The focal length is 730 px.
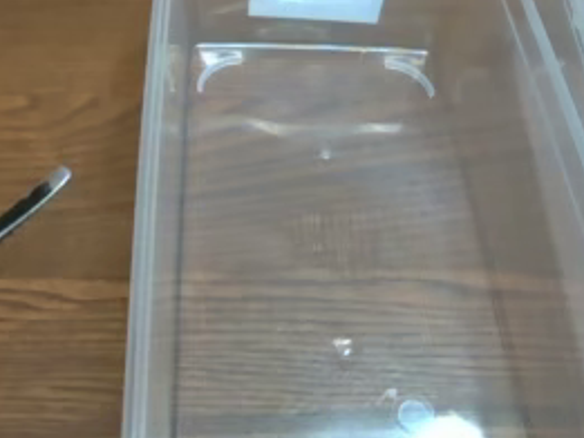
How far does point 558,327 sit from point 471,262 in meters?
0.05

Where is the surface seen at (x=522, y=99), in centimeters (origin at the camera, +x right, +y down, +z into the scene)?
(11.3, -5.9, 35.6)

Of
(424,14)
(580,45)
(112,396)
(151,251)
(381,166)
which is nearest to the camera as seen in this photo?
(151,251)

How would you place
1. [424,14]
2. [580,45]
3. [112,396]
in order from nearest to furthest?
[112,396] → [580,45] → [424,14]

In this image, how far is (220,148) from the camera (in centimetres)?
40.9

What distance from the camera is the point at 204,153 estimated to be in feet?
1.33

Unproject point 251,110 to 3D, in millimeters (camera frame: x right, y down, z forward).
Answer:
(-24, -64, 427)

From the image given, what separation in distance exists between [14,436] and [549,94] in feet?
0.92

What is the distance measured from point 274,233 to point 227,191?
0.118ft

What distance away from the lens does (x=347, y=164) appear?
413 mm

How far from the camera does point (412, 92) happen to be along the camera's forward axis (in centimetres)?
44.9

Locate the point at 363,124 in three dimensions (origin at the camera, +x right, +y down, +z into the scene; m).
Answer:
(0.042, -0.057, 0.430)

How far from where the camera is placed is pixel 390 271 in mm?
375

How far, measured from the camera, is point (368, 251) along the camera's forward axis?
381 mm

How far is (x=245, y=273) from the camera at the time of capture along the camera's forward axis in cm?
36.7

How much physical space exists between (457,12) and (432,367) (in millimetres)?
214

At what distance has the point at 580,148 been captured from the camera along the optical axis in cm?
30.7

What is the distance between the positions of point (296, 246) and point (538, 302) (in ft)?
0.41

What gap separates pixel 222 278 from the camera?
364 mm

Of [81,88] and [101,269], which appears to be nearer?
[101,269]

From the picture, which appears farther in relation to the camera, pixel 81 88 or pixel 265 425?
pixel 81 88

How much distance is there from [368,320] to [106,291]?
0.13 meters

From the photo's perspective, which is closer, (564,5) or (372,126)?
(564,5)
